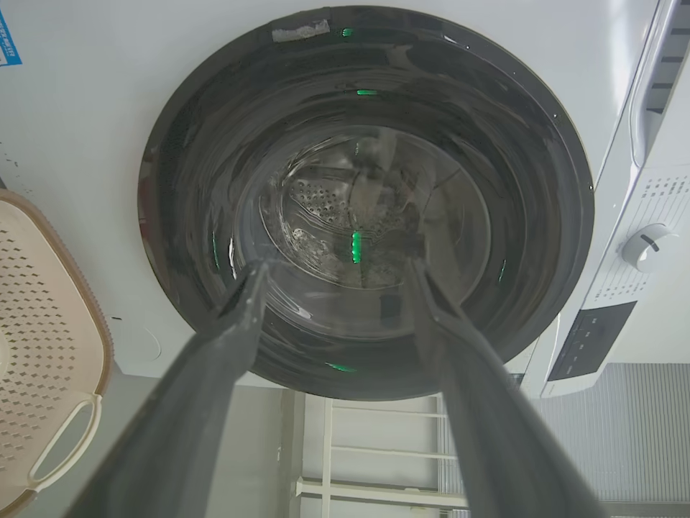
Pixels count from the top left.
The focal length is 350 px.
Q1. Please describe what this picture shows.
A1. The picture shows two gripper fingers in front of the dark, round door of a white front-loading washing machine, with a control knob and panel on the right and part of a perforated beige basket on the left.

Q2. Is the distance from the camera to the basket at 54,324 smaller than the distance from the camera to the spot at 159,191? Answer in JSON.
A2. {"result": false}

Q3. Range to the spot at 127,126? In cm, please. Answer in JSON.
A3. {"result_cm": 37.1}

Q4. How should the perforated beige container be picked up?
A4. It should be grasped securely by its looped handle or rim and kept level when lifted.

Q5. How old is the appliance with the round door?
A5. The age of the appliance cannot be determined from this photo.

